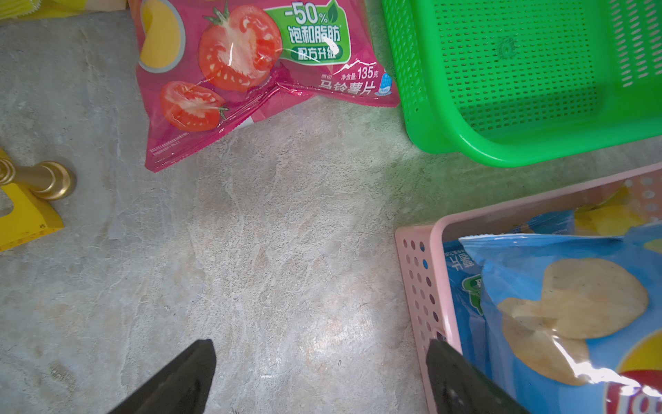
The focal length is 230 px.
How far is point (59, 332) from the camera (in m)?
0.20
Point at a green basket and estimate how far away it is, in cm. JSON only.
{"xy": [529, 81], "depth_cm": 29.3}
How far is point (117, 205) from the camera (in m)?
0.21
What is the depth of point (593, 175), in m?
0.31
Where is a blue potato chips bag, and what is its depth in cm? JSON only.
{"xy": [518, 259], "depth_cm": 16.3}
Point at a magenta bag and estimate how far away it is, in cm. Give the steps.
Pixel: (240, 59)
Endpoints: (139, 86), (376, 61)
Span in pixels = √((376 - 139)² + (86 - 61)²) = 238 px
Physical span ≈ 16.3 cm
Distance from the camera = focal length · physical span / span in pixels = 230 · 16.3 / 238 = 15.8 cm
